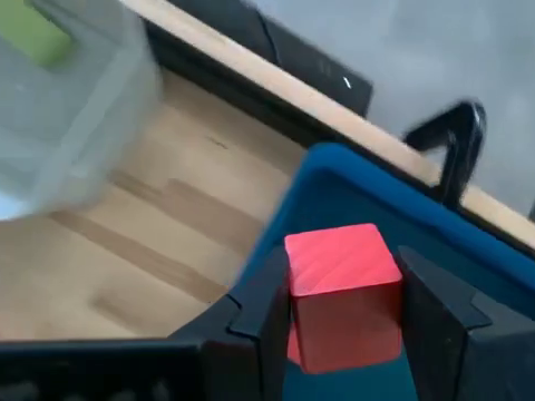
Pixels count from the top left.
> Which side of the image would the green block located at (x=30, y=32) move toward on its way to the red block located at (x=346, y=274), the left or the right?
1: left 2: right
2: right
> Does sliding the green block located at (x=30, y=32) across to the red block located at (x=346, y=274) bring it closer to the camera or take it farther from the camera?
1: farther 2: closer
2: closer
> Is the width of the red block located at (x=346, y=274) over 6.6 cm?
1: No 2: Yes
1: No
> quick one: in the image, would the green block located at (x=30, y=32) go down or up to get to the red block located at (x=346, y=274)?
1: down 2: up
1: down
